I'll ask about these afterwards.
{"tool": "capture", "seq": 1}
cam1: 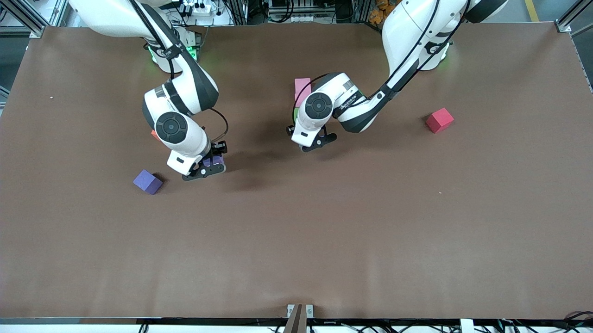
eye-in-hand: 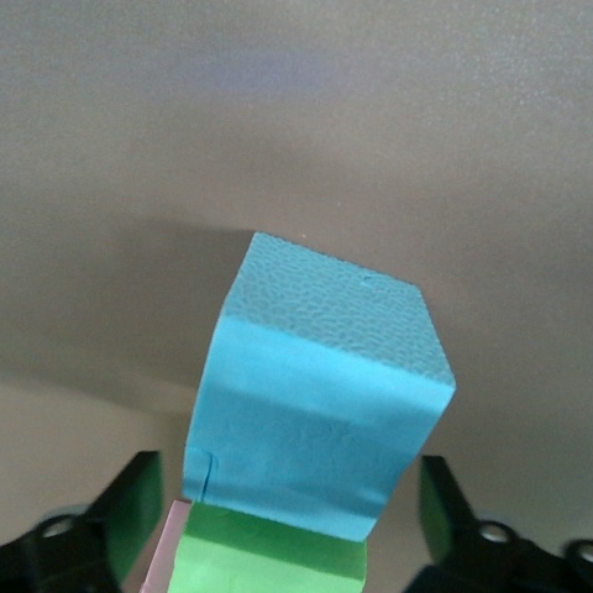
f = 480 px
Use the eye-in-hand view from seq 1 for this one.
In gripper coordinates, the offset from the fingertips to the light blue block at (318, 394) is 1.0 centimetres right, 4.5 centimetres up and 4.9 centimetres back.
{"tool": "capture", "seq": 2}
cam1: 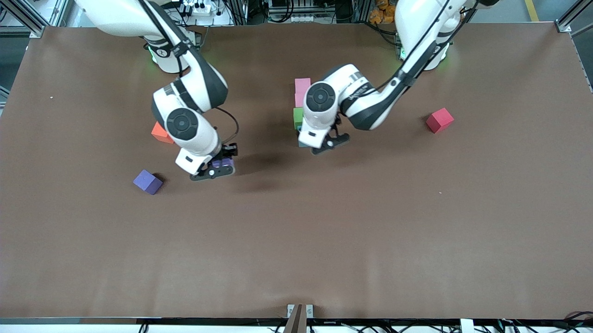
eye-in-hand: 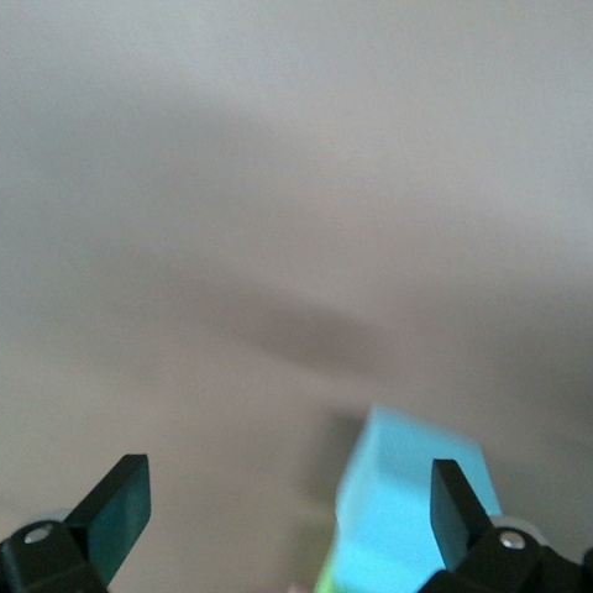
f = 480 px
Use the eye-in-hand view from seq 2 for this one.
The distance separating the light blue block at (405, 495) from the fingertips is 5.3 centimetres.
